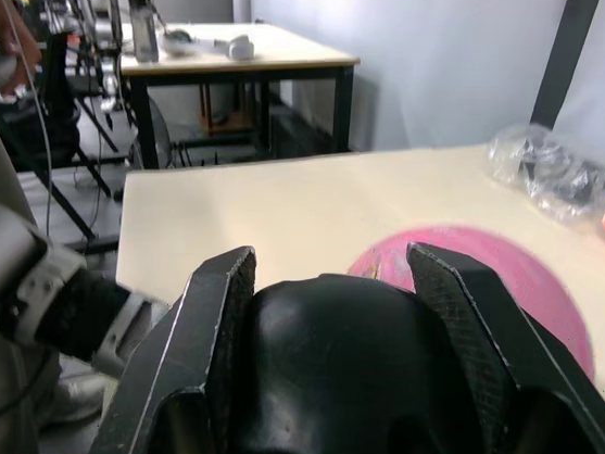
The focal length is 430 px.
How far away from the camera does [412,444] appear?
0.203 feet

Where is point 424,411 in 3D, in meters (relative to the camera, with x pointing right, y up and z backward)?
(0.018, -0.028, -0.064)

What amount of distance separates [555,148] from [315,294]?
2.525ft

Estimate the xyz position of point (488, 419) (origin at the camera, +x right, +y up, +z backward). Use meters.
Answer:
(0.027, -0.029, -0.063)

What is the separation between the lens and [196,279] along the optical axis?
0.249 ft

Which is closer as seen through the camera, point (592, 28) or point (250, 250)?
point (250, 250)

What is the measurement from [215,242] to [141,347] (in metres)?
0.51

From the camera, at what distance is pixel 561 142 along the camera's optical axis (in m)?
0.72

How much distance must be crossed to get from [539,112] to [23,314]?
1051 millimetres

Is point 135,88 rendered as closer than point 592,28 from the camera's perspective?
No

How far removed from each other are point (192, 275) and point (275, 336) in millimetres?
19

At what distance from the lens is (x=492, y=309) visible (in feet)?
0.22

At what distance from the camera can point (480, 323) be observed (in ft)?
0.21

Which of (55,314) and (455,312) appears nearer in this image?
(455,312)

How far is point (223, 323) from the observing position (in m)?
0.07

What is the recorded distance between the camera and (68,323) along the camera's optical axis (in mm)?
279

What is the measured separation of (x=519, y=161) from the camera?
2.442ft
